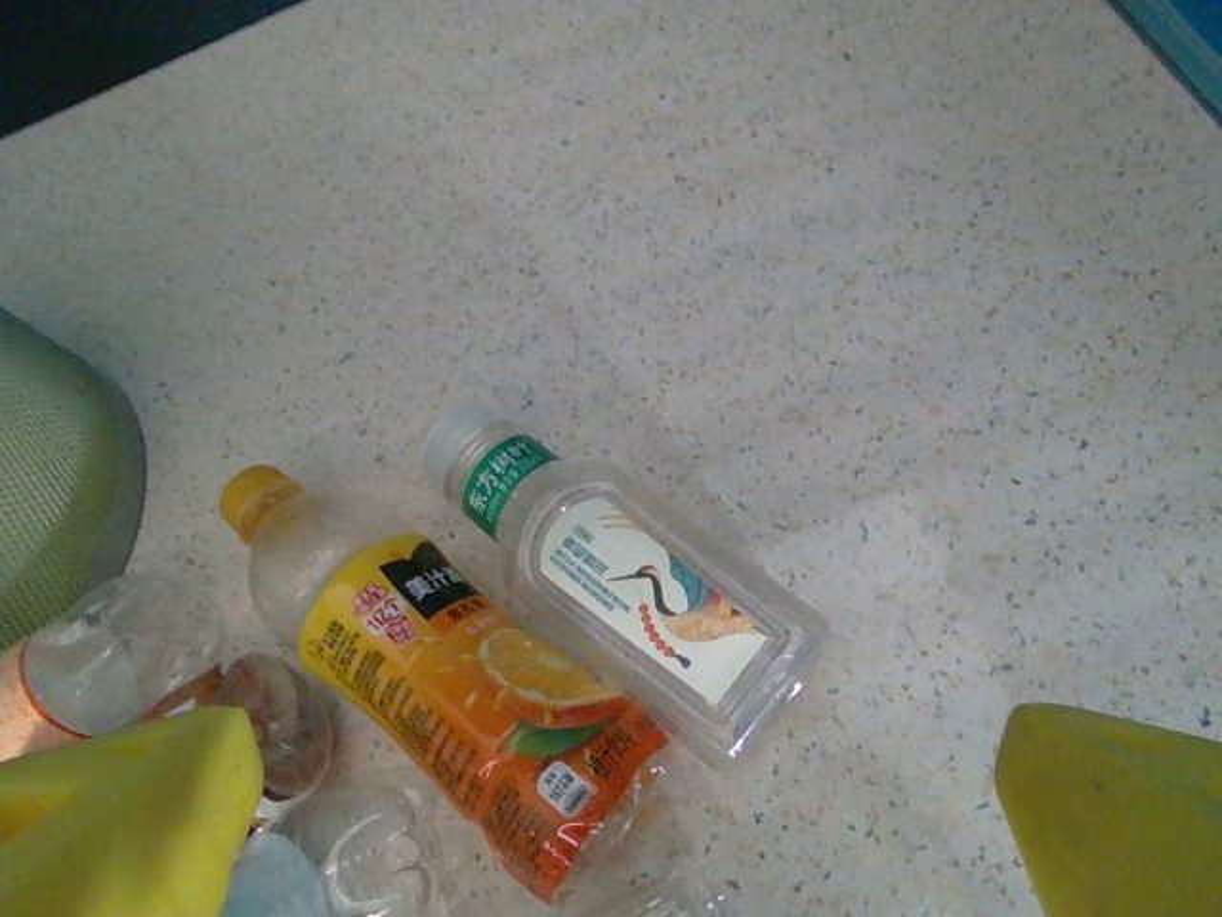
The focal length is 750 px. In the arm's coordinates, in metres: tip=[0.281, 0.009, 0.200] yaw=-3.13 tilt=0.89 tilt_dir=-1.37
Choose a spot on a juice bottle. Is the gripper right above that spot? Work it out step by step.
Juice bottle: pixel (673, 616)
Spot straight below the gripper: (728, 768)
Error right in the picture ≈ -0.013 m
Error up in the picture ≈ 0.043 m
Picture right, in the arm's axes = (cos(yaw), sin(yaw)) = (cos(-3.13), sin(-3.13)) = (-1.000, -0.012)
Picture up, in the arm's axes = (-sin(yaw), cos(yaw)) = (0.012, -1.000)
Move = error right × picture right + error up × picture up = -0.013 × (-1.000, -0.012) + 0.043 × (0.012, -1.000) = (0.014, -0.043) m
Target = tip + move = (0.281, 0.009) + (0.014, -0.043) = (0.295, -0.034) m
Distance to move = √(0.014² + (-0.043)²) = 0.045 m
Lined up (within 0.02 m)? 0.045 ≥ 0.02, so no
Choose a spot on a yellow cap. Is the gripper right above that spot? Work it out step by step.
Yellow cap: pixel (256, 488)
Spot straight below the gripper: (728, 768)
Error right in the picture ≈ -0.181 m
Error up in the picture ≈ 0.105 m
Picture right, in the arm's axes = (cos(yaw), sin(yaw)) = (cos(-3.13), sin(-3.13)) = (-1.000, -0.012)
Picture up, in the arm's axes = (-sin(yaw), cos(yaw)) = (0.012, -1.000)
Move = error right × picture right + error up × picture up = -0.181 × (-1.000, -0.012) + 0.105 × (0.012, -1.000) = (0.182, -0.103) m
Target = tip + move = (0.281, 0.009) + (0.182, -0.103) = (0.463, -0.094) m
Distance to move = √(0.182² + (-0.103)²) = 0.209 m
Lined up (within 0.02 m)? 0.209 ≥ 0.02, so no
